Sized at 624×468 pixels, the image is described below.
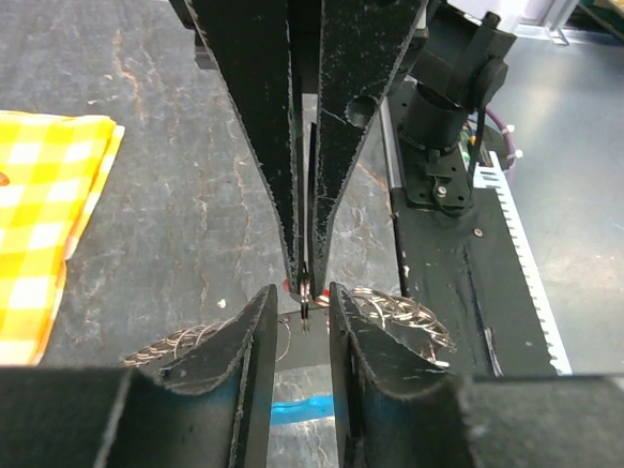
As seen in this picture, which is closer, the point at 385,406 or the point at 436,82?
the point at 385,406

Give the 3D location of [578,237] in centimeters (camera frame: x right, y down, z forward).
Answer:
(26.6, 0.3, 41.9)

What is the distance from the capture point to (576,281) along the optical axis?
0.387 metres

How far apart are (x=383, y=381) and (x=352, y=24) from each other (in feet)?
0.233

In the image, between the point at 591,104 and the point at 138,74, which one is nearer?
the point at 138,74

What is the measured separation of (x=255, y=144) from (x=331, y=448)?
24.1cm

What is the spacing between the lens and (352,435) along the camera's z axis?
0.279ft

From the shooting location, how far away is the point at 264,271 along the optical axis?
0.357 metres

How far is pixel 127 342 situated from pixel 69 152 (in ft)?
0.674

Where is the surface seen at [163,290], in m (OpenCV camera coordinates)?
(-0.120, 0.046, 0.336)

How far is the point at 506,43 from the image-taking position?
0.351 m

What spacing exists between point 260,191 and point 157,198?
9.6 cm

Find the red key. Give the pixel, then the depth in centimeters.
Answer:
(307,301), 15.9 centimeters

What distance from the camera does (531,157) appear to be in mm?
481

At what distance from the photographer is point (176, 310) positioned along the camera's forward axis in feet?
1.075

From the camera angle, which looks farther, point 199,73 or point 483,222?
point 199,73

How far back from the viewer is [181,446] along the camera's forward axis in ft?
0.170

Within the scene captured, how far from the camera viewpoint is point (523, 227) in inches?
16.44
